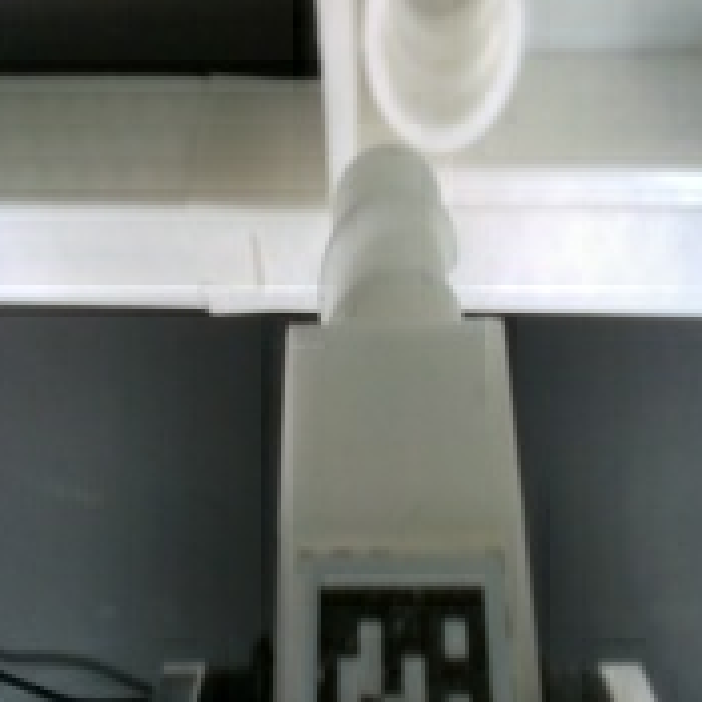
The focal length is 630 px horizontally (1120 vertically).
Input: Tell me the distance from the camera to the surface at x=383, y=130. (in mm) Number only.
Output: 150
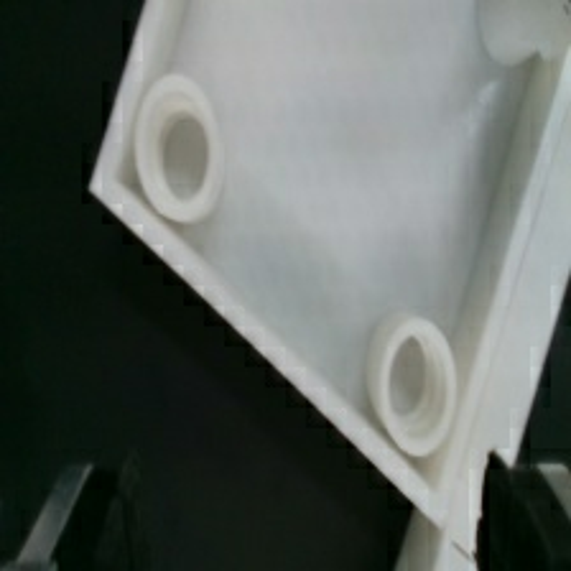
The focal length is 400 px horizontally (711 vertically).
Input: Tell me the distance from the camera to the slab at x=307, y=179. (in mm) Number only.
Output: 195
